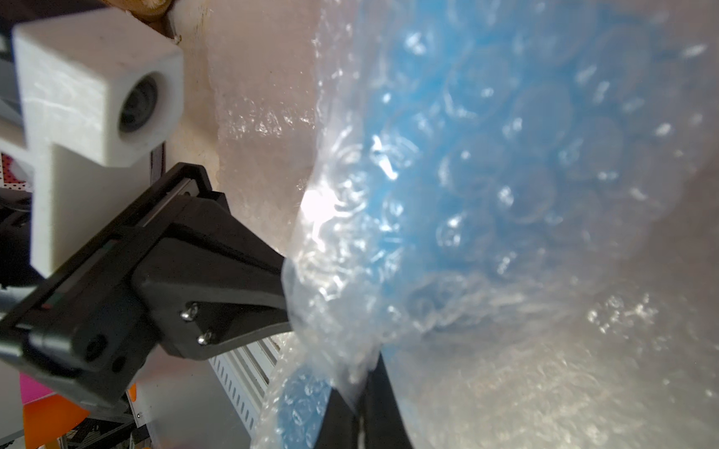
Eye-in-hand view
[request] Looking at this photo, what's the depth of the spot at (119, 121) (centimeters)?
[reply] About 7.9 centimeters
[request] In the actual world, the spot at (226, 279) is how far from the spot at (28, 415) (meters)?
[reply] About 0.796 meters
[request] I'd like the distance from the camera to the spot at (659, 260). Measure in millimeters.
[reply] About 107 millimeters
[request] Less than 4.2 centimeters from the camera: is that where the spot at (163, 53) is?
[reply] Nope
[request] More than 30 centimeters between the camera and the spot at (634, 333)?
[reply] Nope
